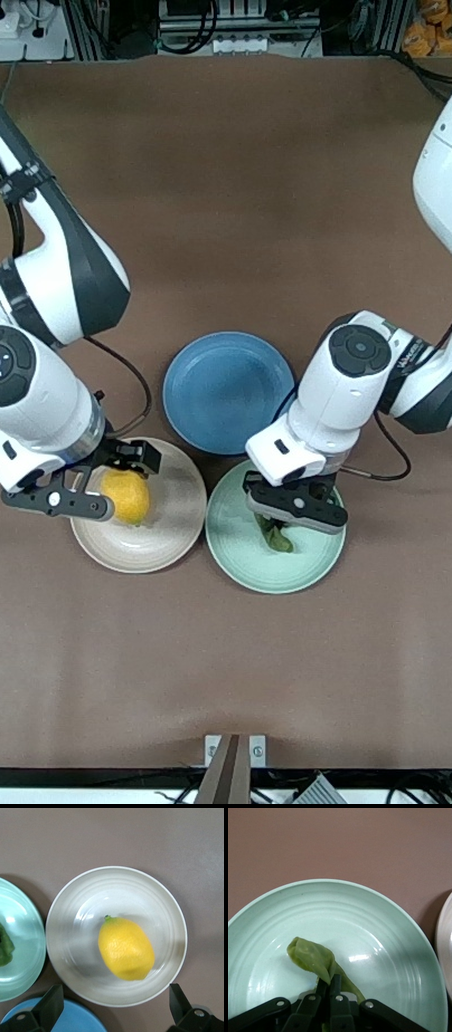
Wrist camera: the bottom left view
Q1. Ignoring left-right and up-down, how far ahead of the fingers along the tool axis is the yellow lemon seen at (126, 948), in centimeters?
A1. ~4.7 centimeters.

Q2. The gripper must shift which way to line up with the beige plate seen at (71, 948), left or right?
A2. Left.

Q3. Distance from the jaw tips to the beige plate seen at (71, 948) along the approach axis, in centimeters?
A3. ~11.4 centimeters.

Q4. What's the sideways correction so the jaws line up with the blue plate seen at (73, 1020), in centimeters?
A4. Left by 7.6 centimeters.

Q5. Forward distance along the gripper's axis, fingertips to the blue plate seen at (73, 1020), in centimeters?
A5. ~11.2 centimeters.

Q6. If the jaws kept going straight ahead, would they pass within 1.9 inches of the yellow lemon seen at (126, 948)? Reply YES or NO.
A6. YES.

